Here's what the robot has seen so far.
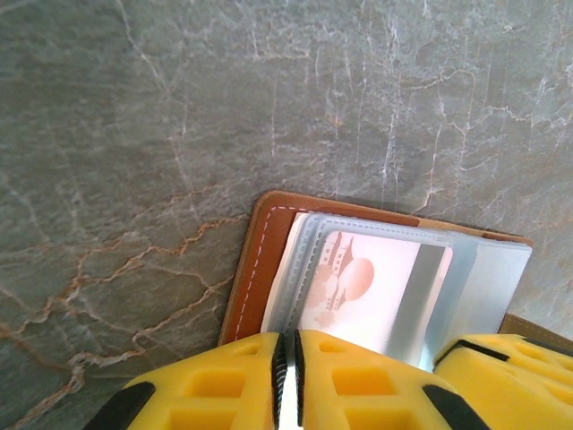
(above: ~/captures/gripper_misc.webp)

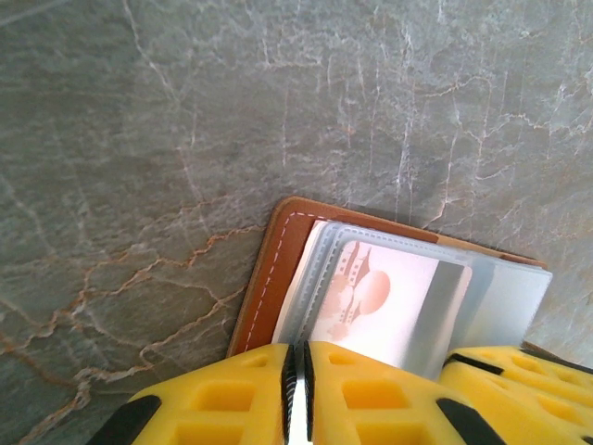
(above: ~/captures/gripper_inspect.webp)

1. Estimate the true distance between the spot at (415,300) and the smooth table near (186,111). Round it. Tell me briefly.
Estimated: 0.08 m.
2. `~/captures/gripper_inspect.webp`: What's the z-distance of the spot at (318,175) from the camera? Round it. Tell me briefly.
The depth is 0.08 m.
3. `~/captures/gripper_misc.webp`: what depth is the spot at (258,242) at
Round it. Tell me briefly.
The depth is 0.08 m.
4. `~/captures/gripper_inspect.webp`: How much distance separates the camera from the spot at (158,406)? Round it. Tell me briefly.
It's about 0.06 m away.
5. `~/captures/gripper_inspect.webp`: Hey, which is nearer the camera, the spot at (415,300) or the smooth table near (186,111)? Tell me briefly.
The smooth table near (186,111) is closer.
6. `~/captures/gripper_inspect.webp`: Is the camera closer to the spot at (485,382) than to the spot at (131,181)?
no
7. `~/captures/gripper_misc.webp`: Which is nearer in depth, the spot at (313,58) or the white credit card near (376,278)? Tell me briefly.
Going with the spot at (313,58).
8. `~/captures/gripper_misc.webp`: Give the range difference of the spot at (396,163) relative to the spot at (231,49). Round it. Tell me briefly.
0.04 m.
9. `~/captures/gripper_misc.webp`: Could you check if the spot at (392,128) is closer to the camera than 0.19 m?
yes
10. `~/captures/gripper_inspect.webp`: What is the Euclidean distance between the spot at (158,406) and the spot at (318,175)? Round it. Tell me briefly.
approx 0.06 m
